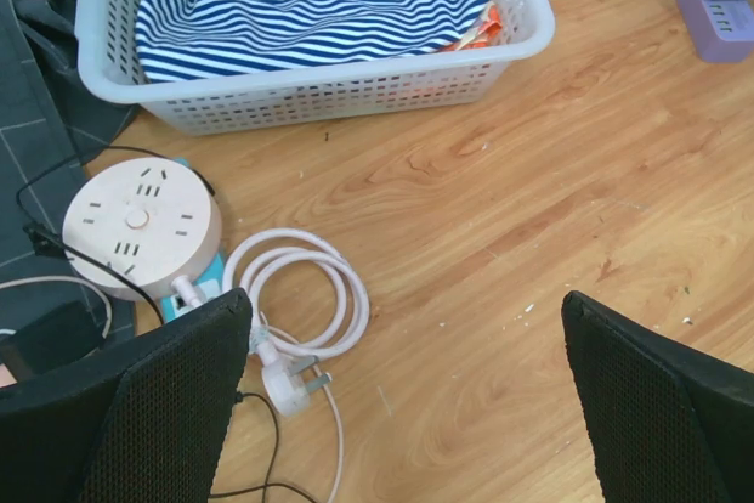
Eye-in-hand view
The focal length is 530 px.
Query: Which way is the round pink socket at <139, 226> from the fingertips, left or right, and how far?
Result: For the round pink socket at <139, 226>: 18.5 centimetres left.
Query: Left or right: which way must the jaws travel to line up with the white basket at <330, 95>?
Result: Left, that's it.
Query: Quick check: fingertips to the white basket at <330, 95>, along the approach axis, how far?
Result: 25.9 centimetres forward.
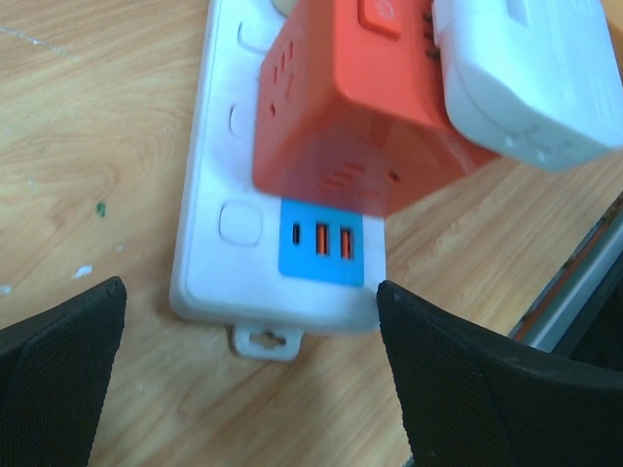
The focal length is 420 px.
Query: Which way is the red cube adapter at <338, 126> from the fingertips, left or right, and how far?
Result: For the red cube adapter at <338, 126>: 2.3 centimetres right.
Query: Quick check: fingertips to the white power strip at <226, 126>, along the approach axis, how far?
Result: 4.9 centimetres forward.
